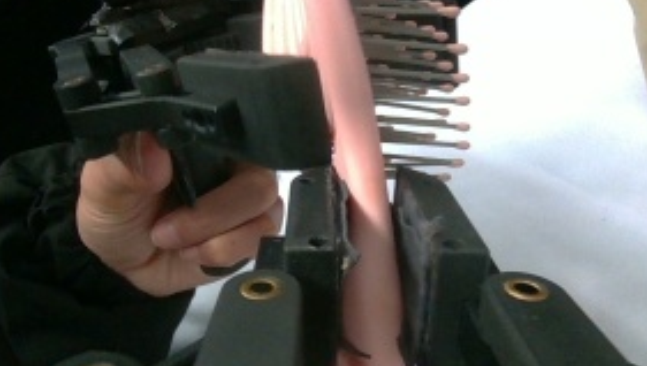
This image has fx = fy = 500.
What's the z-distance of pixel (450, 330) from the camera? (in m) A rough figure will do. Around 0.08m
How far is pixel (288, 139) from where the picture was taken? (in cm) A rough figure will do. Around 11cm
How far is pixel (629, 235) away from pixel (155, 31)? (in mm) Around 225mm
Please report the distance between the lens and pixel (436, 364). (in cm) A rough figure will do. Around 8cm
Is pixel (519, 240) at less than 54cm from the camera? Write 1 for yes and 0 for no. 1
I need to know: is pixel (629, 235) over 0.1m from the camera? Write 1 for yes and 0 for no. 1
